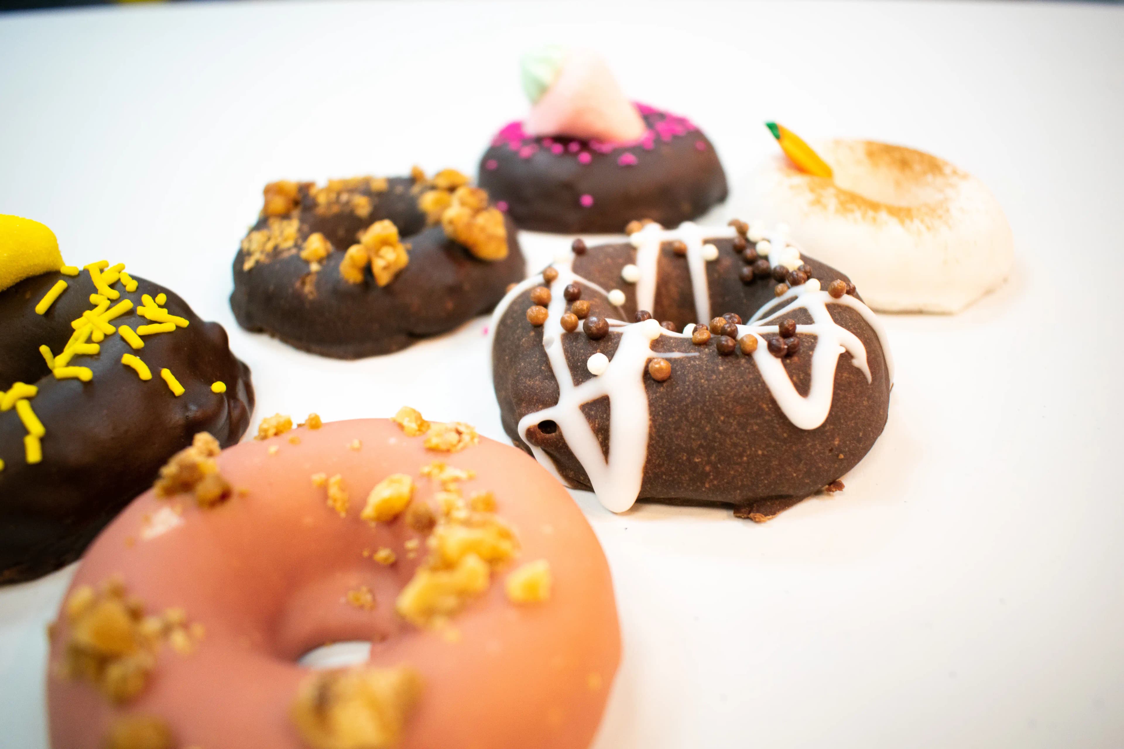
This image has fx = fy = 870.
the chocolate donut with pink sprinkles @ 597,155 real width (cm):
7.2
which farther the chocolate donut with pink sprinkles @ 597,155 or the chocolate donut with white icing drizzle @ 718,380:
chocolate donut with pink sprinkles
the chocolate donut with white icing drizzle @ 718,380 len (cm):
8.5
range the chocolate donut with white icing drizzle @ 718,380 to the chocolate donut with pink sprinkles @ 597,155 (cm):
11.5
